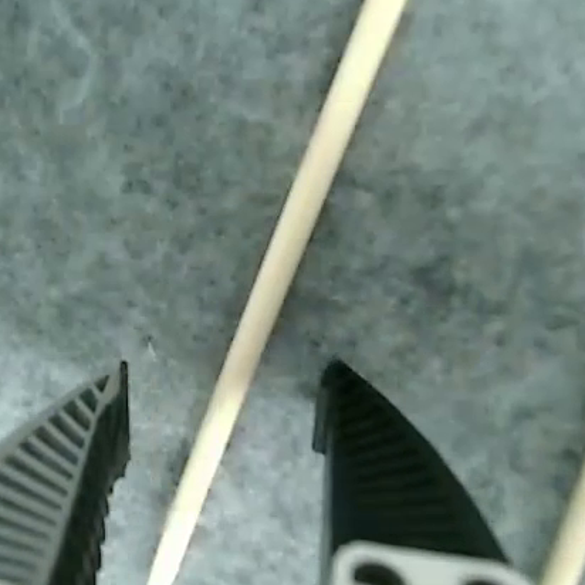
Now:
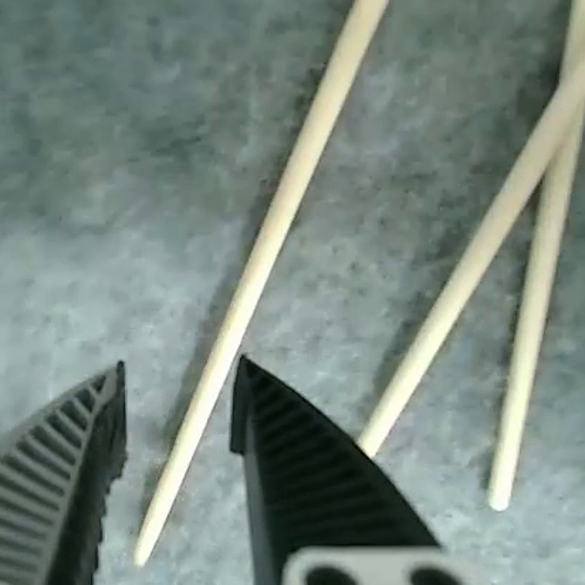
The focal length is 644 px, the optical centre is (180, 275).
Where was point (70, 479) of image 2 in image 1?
on the gripper
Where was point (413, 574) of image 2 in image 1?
on the gripper
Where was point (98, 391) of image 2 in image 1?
on the gripper
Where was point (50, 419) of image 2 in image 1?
on the gripper
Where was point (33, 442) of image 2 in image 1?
on the gripper
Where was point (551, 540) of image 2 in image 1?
out of view
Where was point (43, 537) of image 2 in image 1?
on the gripper
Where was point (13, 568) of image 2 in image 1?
on the gripper
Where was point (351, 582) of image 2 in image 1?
on the gripper
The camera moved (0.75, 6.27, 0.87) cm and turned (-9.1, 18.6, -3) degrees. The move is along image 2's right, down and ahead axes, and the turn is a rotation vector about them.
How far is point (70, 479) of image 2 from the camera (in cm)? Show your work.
In image 1: it moves with the camera, so can't triangulate
Depth ≈ 9.1 cm
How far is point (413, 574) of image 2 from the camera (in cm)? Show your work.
In image 1: it moves with the camera, so can't triangulate
Depth ≈ 7.6 cm
